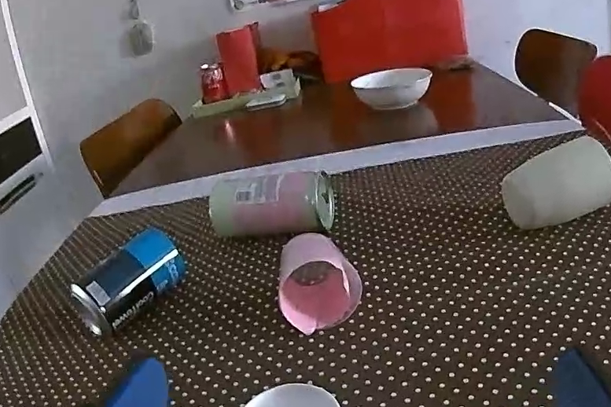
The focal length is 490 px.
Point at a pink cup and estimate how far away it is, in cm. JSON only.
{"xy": [318, 284], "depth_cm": 41.0}
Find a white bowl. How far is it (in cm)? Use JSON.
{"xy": [392, 88], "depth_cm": 93.9}
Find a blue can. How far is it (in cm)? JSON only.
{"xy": [127, 280], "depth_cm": 43.3}
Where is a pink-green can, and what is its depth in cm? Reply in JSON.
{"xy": [270, 200], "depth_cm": 53.8}
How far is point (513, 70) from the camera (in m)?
1.472
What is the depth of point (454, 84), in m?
1.092
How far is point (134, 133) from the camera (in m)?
1.118
